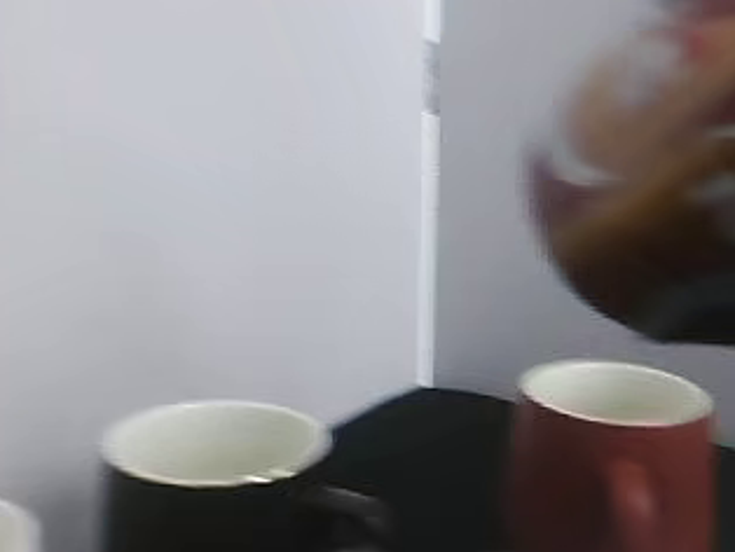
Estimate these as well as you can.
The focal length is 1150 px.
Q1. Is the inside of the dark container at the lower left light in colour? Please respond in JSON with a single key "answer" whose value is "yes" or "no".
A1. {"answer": "yes"}

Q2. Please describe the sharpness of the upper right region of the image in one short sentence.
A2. The upper right region is heavily blurred.

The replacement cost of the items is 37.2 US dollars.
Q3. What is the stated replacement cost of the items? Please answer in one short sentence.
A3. The stated replacement cost is 37.2 US dollars.

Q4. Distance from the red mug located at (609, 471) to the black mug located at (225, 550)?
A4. 171 mm

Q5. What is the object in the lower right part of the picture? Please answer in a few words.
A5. A red mug

